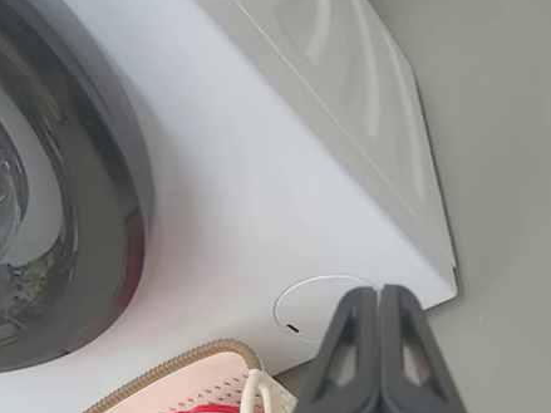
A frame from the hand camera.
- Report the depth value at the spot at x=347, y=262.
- approx. 0.50m
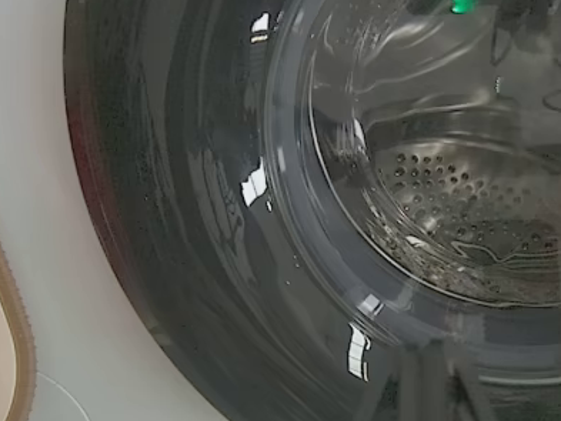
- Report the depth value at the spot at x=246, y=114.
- approx. 0.39m
